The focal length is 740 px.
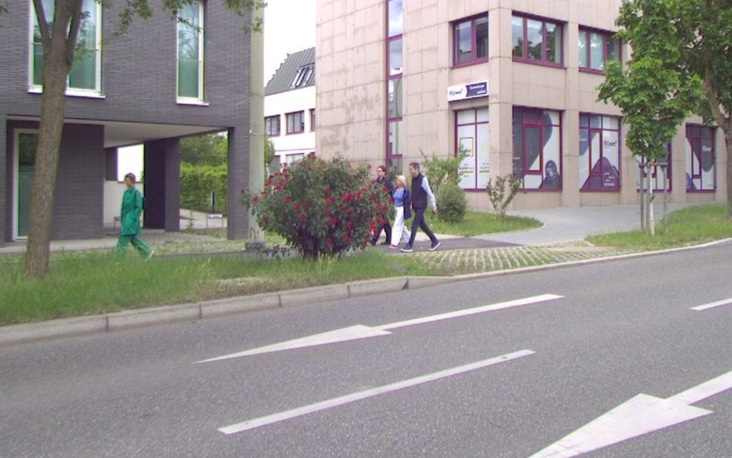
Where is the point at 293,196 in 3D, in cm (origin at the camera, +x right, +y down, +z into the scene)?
(-107, -47, 1090)

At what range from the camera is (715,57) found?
2067 centimetres

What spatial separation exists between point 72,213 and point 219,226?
6751 millimetres

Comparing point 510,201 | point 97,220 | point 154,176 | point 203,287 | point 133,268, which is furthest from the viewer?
point 154,176

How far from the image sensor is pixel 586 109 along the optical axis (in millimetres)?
28828

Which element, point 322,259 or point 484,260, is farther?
point 484,260

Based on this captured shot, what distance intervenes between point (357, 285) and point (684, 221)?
508 inches

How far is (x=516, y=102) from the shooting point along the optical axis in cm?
2646

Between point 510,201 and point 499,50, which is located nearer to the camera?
point 510,201

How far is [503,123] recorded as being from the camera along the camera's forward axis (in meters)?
25.7

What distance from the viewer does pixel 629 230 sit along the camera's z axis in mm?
17960

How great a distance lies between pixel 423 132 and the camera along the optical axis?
95.2 feet

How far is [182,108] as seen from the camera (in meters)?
18.7

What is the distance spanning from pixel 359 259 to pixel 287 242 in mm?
1615

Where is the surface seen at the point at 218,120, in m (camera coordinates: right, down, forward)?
(-3.90, -2.75, 19.31)

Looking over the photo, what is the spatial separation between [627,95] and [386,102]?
15263mm

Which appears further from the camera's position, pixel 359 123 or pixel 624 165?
pixel 359 123

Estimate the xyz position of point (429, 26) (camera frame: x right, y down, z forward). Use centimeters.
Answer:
(252, -763, 2848)

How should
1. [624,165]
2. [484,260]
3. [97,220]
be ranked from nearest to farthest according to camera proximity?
[484,260]
[97,220]
[624,165]

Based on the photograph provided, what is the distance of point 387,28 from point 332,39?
401 centimetres

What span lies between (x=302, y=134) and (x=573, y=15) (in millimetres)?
32647

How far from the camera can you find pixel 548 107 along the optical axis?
27.7m

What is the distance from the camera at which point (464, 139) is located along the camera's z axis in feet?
91.2
